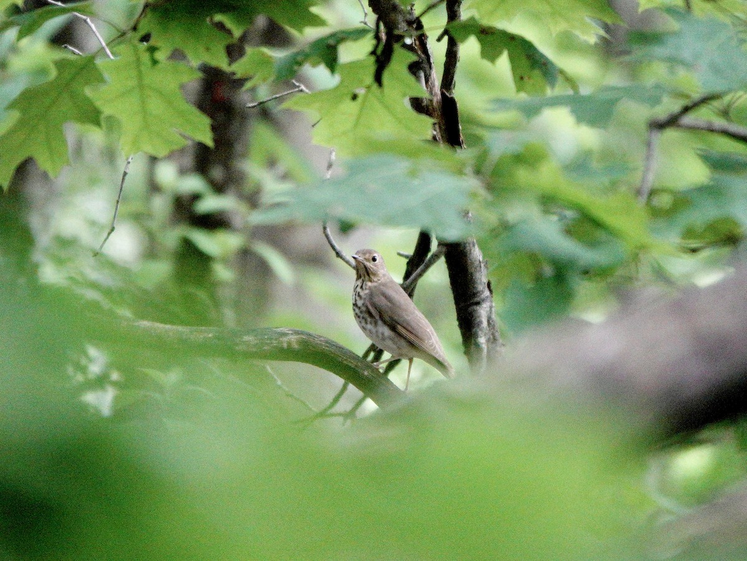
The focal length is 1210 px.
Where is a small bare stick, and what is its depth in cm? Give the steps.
Location: (116, 206)
Edges: (96, 255), (131, 156)
Size in the image = √((131 − 96)² + (255 − 156)²) = 105 px
True size ≈ 13.3 cm
Distance from the camera = focal length × true size / size in the image = 1210 × 13.3 / 105 = 153.3 cm
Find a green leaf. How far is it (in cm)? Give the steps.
Location: (381, 198)
Edges: (253, 216), (466, 197)
Size in the image = √((466 − 253)² + (216 − 197)²) = 214 px
True size ≈ 16.4 cm
Distance from the camera = focal length × true size / size in the image = 1210 × 16.4 / 214 = 92.7 cm
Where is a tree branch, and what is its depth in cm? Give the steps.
Location: (268, 352)
Edges: (93, 332), (403, 393)
Size in the image = √((403 − 93)² + (393 − 332)²) = 316 px
True size ≈ 34.6 cm
Distance from the camera = focal length × true size / size in the image = 1210 × 34.6 / 316 = 132.5 cm
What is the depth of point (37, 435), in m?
0.661
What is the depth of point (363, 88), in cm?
131.8
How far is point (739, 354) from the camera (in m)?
0.788
